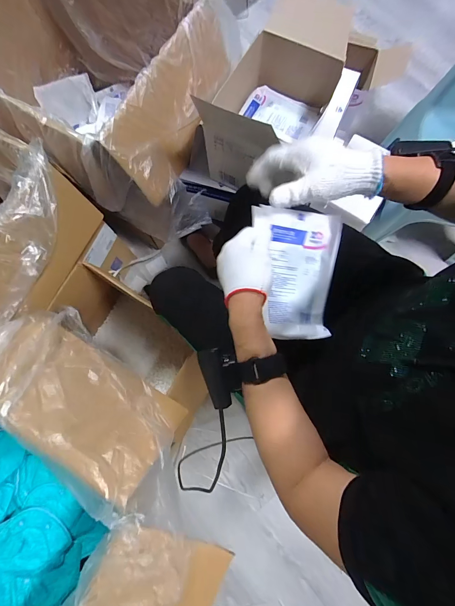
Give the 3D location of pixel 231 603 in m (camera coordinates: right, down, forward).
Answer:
(0.012, 0.894, 0.870)

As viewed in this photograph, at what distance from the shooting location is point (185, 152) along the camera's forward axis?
2.380 feet

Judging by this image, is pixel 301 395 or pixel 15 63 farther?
pixel 15 63

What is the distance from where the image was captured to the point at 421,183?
14.79 inches

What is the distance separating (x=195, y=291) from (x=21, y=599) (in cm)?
67.8

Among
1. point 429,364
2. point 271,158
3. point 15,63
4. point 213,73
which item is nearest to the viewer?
point 429,364

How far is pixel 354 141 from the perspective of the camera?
0.985 metres

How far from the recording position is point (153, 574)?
1.369ft

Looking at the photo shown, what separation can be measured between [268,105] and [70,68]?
0.767m

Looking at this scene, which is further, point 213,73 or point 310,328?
point 213,73

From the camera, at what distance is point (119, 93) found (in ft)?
3.276

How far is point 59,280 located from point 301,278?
0.653 meters

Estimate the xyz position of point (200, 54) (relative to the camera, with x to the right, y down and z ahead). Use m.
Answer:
(-0.059, -0.536, 0.631)

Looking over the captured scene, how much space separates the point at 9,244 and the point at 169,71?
47.6cm

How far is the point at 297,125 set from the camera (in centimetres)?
73.0

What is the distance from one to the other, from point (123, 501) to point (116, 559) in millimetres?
78

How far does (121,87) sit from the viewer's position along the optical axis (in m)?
0.998

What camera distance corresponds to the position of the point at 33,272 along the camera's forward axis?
1.933 ft

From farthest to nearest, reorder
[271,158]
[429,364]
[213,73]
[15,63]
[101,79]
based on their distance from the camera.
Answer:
1. [101,79]
2. [15,63]
3. [213,73]
4. [271,158]
5. [429,364]

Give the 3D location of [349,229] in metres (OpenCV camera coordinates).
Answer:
(0.238, -0.143, 0.571)

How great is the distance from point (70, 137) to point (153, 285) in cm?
32.5

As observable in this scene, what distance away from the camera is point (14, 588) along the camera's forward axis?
0.563 metres

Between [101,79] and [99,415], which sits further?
[101,79]
